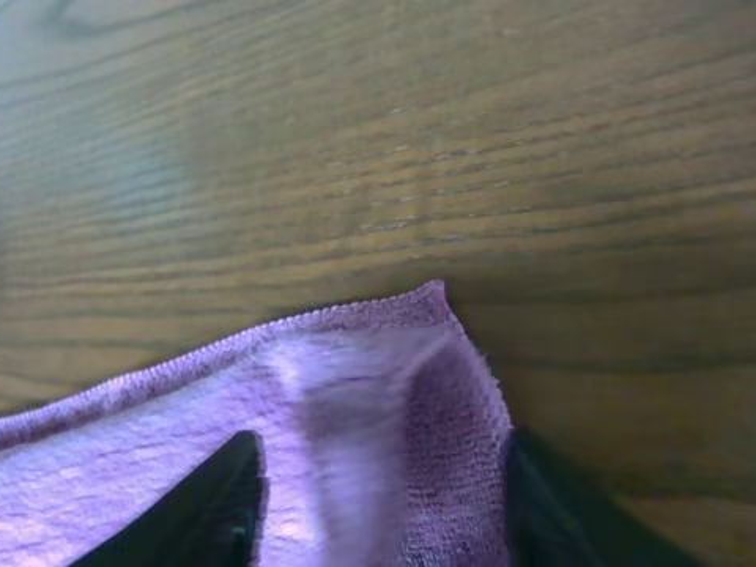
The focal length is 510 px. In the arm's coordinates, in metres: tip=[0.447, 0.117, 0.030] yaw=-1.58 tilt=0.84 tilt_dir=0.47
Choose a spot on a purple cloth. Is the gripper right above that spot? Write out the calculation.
Purple cloth: pixel (358, 383)
Where the gripper would land: (437, 461)
Gap right in the picture ≈ -0.019 m
Gap up in the picture ≈ 0.019 m
Picture right, in the arm's axes = (cos(yaw), sin(yaw)) = (cos(-1.58), sin(-1.58)) = (-0.009, -1.000)
Picture up, in the arm's axes = (-sin(yaw), cos(yaw)) = (1.000, -0.009)
Move = gap right * picture right + gap up * picture up = -0.019 * (-0.009, -1.000) + 0.019 * (1.000, -0.009) = (0.019, 0.019) m
Goal = tip + move = (0.447, 0.117) + (0.019, 0.019) = (0.466, 0.136) m
Distance to move = sqrt(0.019^2 + 0.019^2) = 0.027 m
Lined up (within 0.02 m)? 0.027 >= 0.02, so no
